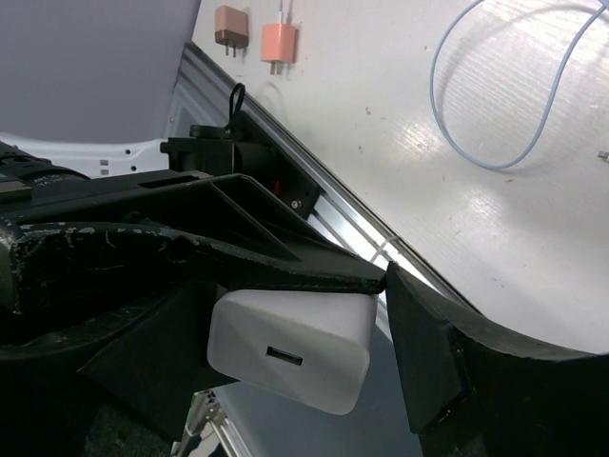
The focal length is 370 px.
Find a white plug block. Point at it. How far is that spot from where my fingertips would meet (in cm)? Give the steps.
Where the fingertips would meet: pixel (298, 272), depth ~ 14.9 cm
White plug block: pixel (299, 345), depth ~ 11.9 cm
Ahead = object depth - fingertip depth = 11.9 - 14.9 = -3.0 cm
Right of the fingertips ~ 0.1 cm
Down from the fingertips ~ 1.9 cm
Straight-line distance = sqrt(ahead**2 + right**2 + down**2) = sqrt((-3.0)**2 + 0.1**2 + 1.9**2) = 3.6 cm
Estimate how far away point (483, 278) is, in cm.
34.2
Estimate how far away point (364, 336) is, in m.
0.119
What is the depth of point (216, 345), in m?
0.127
